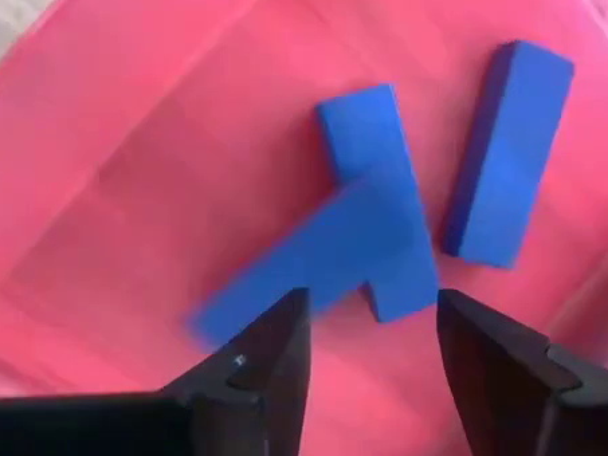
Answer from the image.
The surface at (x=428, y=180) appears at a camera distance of 16 centimeters.
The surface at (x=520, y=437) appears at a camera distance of 7 centimeters.
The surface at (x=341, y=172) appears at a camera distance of 13 centimeters.
